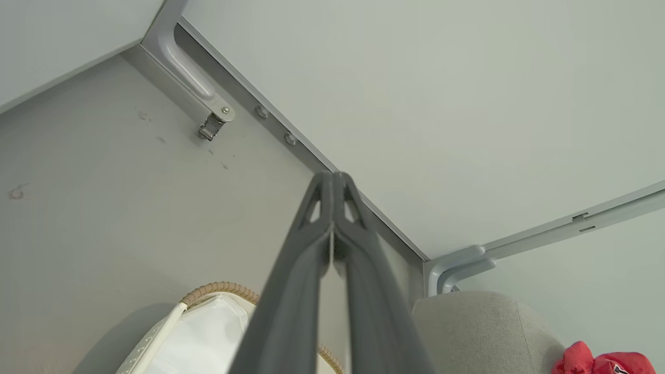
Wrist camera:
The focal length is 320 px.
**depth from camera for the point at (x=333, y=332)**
69.1 cm.

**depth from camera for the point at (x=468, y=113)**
65.1 cm.

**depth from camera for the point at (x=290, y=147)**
83.9 cm.

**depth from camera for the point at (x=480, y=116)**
65.0 cm.

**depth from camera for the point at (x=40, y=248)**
38.5 cm.

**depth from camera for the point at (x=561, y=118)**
62.2 cm.

